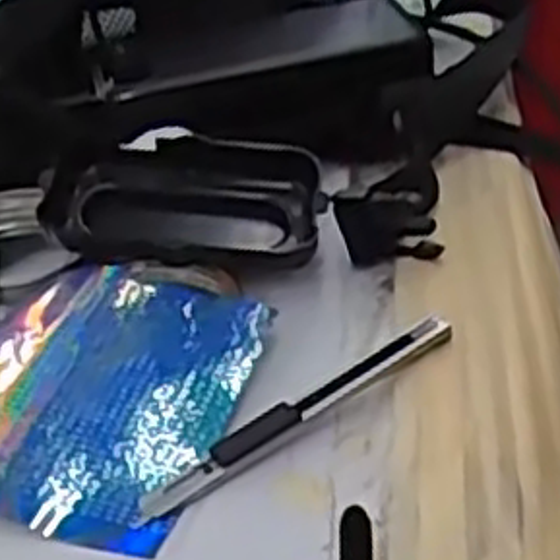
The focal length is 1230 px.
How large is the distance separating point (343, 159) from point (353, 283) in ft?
0.308

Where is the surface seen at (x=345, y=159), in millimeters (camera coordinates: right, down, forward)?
(30, -54, 567)

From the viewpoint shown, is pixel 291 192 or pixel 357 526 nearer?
pixel 357 526

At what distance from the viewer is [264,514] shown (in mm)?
385

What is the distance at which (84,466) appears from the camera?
40.2cm

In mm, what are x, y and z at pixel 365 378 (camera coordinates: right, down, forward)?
(29, 34, 423)

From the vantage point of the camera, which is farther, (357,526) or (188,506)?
(188,506)

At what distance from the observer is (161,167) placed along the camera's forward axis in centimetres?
50.9

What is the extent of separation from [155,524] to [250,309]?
0.345ft

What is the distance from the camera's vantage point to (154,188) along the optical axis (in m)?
0.515

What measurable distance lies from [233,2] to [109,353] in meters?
0.259

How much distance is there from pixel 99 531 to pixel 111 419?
4.7 centimetres

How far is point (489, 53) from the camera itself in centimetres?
60.1

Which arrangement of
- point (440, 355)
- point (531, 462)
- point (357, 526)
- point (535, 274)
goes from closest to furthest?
1. point (357, 526)
2. point (531, 462)
3. point (440, 355)
4. point (535, 274)

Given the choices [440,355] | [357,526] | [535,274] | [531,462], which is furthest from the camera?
[535,274]

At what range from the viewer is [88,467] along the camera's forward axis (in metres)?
0.402

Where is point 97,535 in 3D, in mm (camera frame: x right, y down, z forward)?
(-57, 81, 381)

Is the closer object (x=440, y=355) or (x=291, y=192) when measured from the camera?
(x=440, y=355)

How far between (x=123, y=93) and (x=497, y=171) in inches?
6.75

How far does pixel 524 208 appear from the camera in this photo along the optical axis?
522mm

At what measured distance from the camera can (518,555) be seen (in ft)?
1.179

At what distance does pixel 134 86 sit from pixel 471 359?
0.731 ft

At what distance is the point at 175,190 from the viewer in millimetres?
516
